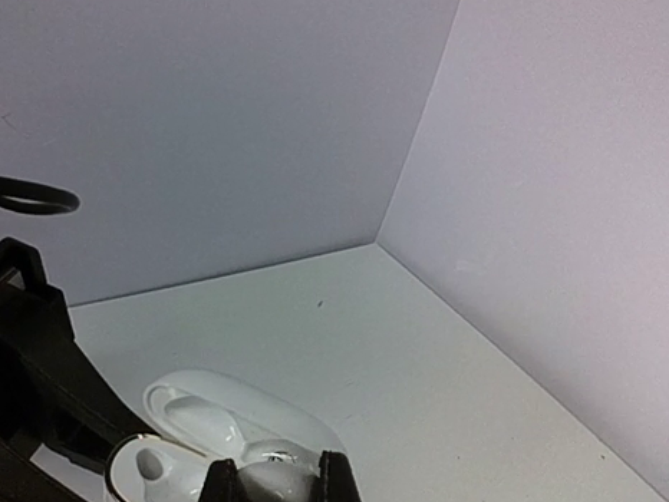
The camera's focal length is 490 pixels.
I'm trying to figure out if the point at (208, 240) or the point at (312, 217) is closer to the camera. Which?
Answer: point at (208, 240)
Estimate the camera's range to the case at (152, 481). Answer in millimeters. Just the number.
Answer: 102
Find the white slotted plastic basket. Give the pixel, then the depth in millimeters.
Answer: Not visible.
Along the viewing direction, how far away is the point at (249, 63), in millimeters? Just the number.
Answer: 483
